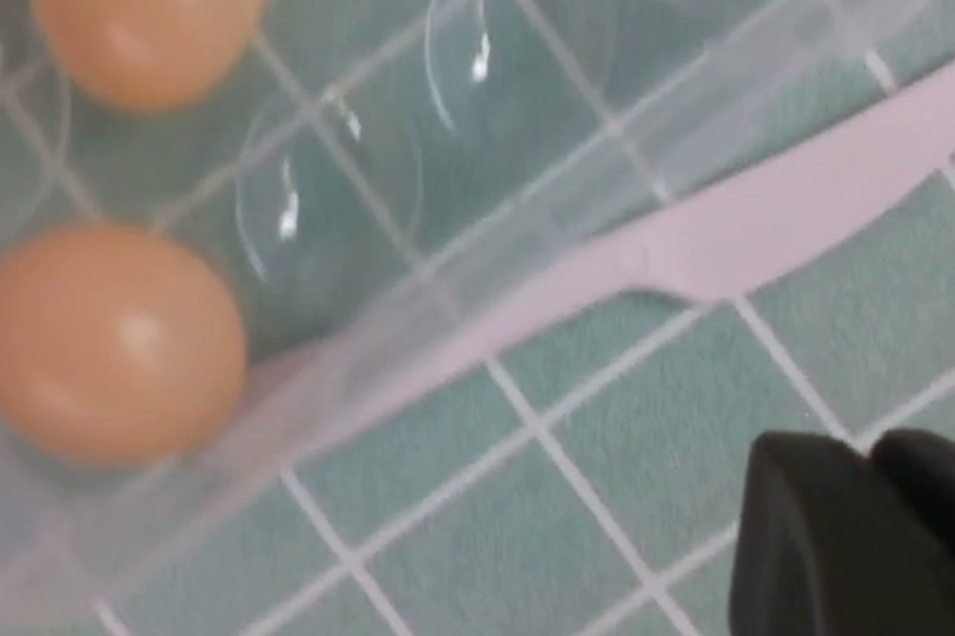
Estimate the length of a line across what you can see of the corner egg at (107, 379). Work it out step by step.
Real size ~ 4.5 cm
Edge pixels: (107, 224), (107, 466)
Size in the image = 466 - 224 = 242 px
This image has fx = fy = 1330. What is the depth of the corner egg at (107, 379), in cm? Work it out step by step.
Distance from the camera = focal length * real size / size in the image = 1330 * 4.5 / 242 = 24.7 cm
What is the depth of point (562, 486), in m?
0.285
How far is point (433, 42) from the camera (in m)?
0.277
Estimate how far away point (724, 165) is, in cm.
27.7
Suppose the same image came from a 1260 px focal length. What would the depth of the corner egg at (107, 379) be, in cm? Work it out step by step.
Distance from the camera = focal length * real size / size in the image = 1260 * 4.5 / 242 = 23.4 cm
